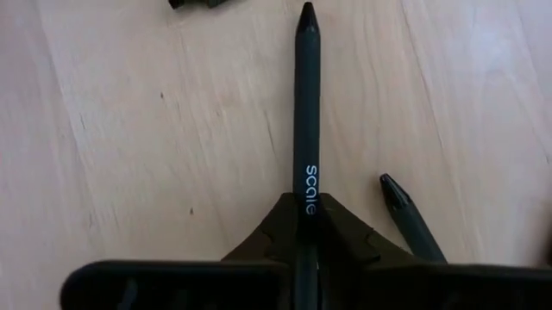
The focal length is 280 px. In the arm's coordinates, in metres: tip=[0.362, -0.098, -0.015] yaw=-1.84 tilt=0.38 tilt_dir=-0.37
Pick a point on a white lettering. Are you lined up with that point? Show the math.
White lettering: at (310, 183)
Going straight down, the gripper lands at: (304, 206)
Offset right in the image ≈ 0.000 m
Offset up in the image ≈ 0.009 m
Image right, in the arm's axes = (cos(yaw), sin(yaw)) = (cos(-1.84), sin(-1.84)) = (-0.266, -0.964)
Image up, in the arm's axes = (-sin(yaw), cos(yaw)) = (0.964, -0.266)
Move = offset right × image right + offset up × image up = 0.000 × (-0.266, -0.964) + 0.009 × (0.964, -0.266) = (0.009, -0.002) m
Target = tip + move = (0.362, -0.098) + (0.009, -0.002) = (0.371, -0.100) m
Length of the move = √(0.009² + (-0.002)²) = 0.009 m
Lined up (within 0.02 m)? 0.009 < 0.02, so yes
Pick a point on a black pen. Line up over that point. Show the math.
Black pen: at (307, 102)
Going straight down, the gripper lands at: (304, 206)
Offset right in the image ≈ -0.001 m
Offset up in the image ≈ 0.037 m
Image right, in the arm's axes = (cos(yaw), sin(yaw)) = (cos(-1.84), sin(-1.84)) = (-0.266, -0.964)
Image up, in the arm's axes = (-sin(yaw), cos(yaw)) = (0.964, -0.266)
Move = offset right × image right + offset up × image up = -0.001 × (-0.266, -0.964) + 0.037 × (0.964, -0.266) = (0.036, -0.009) m
Target = tip + move = (0.362, -0.098) + (0.036, -0.009) = (0.398, -0.107) m
Length of the move = √(0.036² + (-0.009)²) = 0.037 m
Lined up before the move (within 0.02 m)? 0.037 ≥ 0.02, so no
